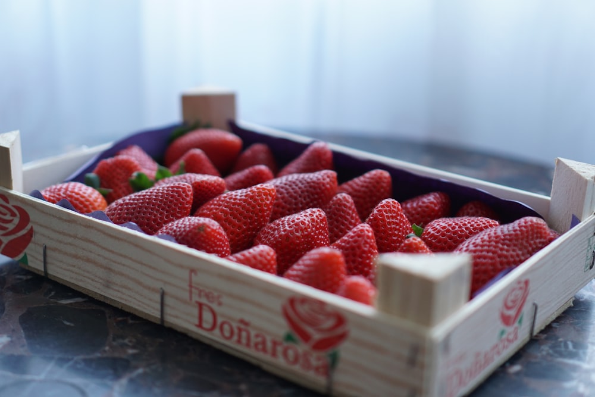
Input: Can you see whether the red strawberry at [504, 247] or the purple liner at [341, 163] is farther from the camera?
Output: purple liner
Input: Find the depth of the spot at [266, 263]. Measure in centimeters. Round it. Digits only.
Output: 57
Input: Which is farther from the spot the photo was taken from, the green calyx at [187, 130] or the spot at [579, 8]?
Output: spot at [579, 8]
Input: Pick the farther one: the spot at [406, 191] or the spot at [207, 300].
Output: spot at [406, 191]
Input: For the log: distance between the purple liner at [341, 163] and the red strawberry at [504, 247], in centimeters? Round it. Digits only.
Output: 18
